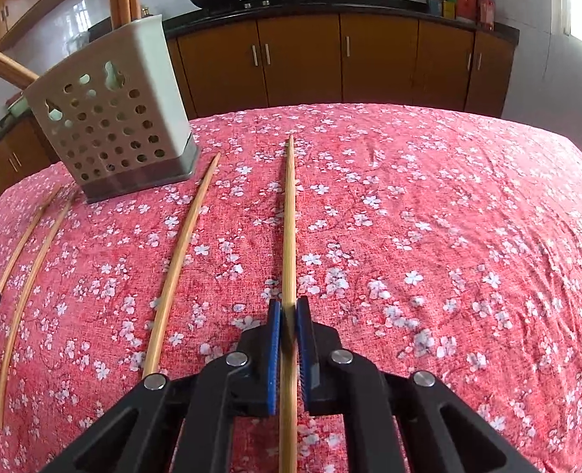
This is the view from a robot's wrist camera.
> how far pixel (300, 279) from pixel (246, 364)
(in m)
0.072 meters
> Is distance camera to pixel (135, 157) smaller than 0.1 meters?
no
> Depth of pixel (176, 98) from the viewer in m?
0.188 meters
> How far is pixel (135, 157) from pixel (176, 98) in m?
0.060 meters
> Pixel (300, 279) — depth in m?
0.142 meters
